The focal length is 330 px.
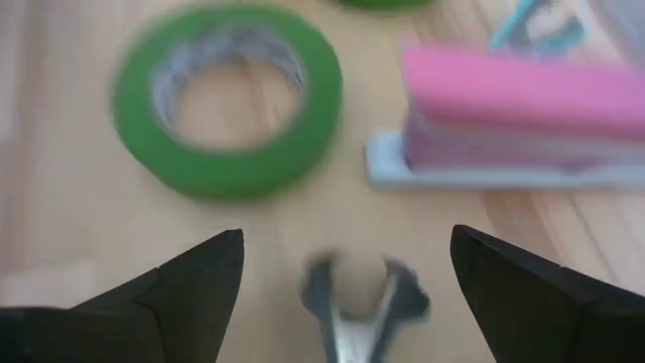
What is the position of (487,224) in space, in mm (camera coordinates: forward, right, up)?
(171, 88, -22)

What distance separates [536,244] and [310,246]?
4.60 inches

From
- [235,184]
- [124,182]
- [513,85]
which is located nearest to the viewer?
[513,85]

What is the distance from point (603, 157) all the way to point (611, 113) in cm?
3.4

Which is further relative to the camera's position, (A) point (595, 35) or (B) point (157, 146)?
(A) point (595, 35)

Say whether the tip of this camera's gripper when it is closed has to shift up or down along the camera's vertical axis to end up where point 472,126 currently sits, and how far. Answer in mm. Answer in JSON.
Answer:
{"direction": "up", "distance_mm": 39}

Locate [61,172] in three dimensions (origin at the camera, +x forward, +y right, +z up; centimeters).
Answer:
(17.4, -13.9, 0.6)

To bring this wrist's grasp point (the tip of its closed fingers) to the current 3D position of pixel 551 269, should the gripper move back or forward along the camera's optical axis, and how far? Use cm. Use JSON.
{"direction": "back", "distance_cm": 3.5}

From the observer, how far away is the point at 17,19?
21.2 centimetres

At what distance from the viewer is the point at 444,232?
6.64 inches

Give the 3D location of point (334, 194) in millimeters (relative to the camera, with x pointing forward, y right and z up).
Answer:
(175, 8, -6)

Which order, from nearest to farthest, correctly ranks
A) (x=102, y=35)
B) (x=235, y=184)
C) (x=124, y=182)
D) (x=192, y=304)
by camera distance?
1. (x=192, y=304)
2. (x=235, y=184)
3. (x=124, y=182)
4. (x=102, y=35)

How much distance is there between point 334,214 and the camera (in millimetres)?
171

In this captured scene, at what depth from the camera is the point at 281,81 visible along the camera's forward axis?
20.0cm

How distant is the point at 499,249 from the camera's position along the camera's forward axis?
8.5cm

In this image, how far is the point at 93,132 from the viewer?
0.18 m

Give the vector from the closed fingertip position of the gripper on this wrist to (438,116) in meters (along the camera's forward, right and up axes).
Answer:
(0.000, 0.030, 0.041)

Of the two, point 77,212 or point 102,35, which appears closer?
point 77,212

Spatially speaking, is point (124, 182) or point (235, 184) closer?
point (235, 184)

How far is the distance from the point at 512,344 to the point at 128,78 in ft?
0.65

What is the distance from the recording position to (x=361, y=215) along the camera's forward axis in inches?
6.73

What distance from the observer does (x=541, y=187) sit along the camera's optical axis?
0.18m

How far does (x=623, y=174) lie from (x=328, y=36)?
181 mm

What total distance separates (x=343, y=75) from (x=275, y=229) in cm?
10.5

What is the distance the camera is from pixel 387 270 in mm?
160

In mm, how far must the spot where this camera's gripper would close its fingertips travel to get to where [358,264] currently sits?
57

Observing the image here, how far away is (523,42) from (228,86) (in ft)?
0.62
